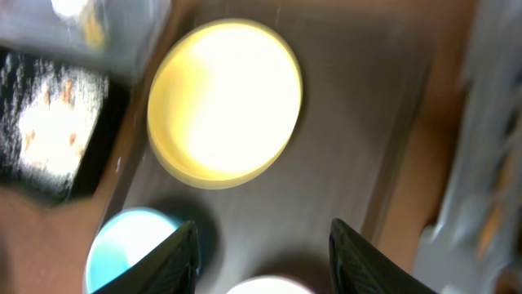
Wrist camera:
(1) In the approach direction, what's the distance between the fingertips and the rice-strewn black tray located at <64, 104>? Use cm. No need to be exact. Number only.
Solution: 29
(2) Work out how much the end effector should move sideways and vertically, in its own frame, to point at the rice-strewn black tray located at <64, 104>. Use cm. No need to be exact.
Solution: left 28 and down 3
